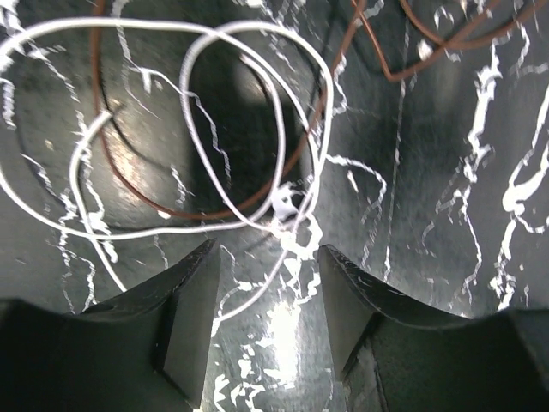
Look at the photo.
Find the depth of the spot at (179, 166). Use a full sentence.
The spot at (179, 166) is at a depth of 0.147 m.

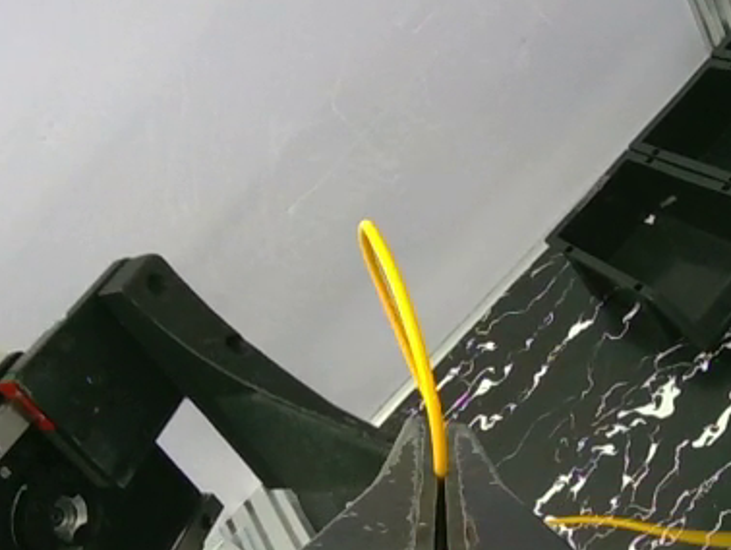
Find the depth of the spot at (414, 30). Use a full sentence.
The spot at (414, 30) is at a depth of 0.724 m.

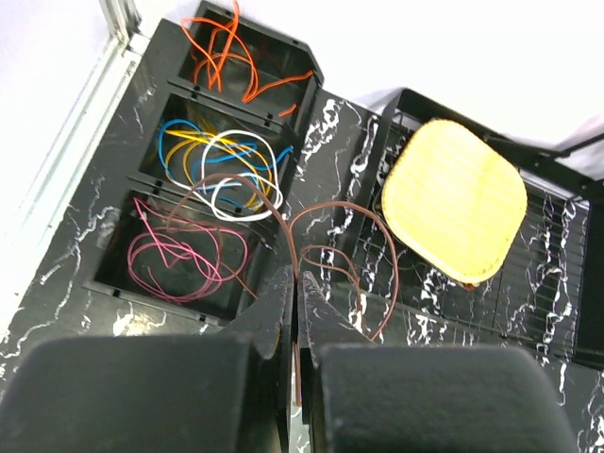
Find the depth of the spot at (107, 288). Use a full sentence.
The spot at (107, 288) is at a depth of 0.365 m.

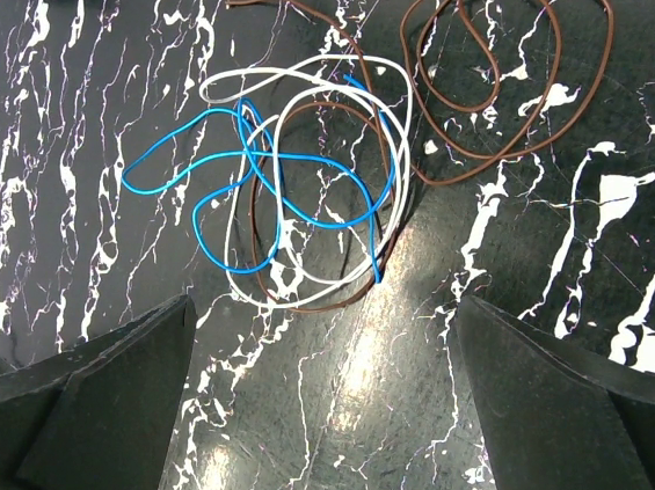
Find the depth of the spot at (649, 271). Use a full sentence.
The spot at (649, 271) is at a depth of 0.171 m.

